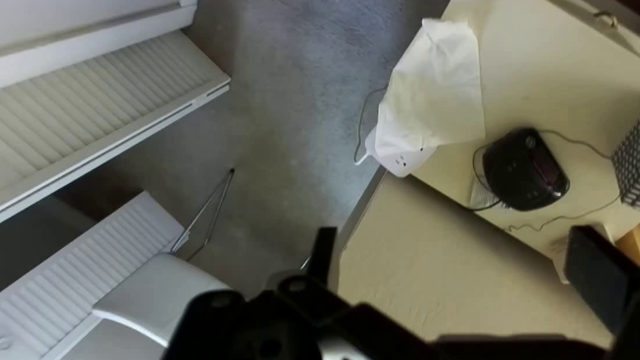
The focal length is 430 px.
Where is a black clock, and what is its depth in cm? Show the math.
Location: (526, 168)
Edges: (498, 138), (544, 206)
Span in the image = √((544 - 498)² + (206 - 138)²) = 82 px
Physical span ≈ 12.9 cm
Depth = focal length × physical span / span in the image = 430 × 12.9 / 82 = 67.6 cm
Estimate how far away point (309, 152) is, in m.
1.728
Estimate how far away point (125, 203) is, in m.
2.395
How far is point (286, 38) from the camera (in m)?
1.494
